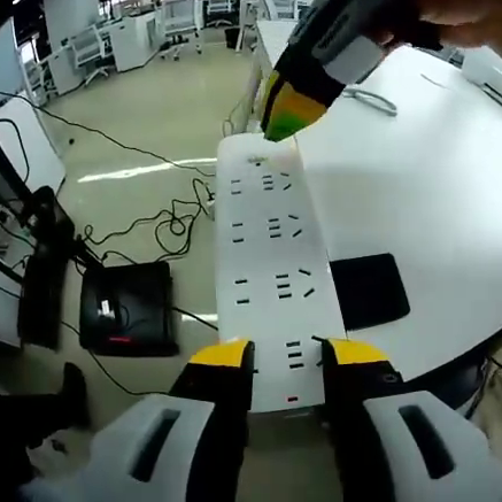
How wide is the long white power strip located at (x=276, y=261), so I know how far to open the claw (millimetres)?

My estimate is 72 mm.

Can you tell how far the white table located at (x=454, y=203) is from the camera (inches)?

8.6 in or so.

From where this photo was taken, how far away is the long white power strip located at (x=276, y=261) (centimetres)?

Approximately 15.0 cm.

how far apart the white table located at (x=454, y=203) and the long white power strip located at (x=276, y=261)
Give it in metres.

approx 0.211 m

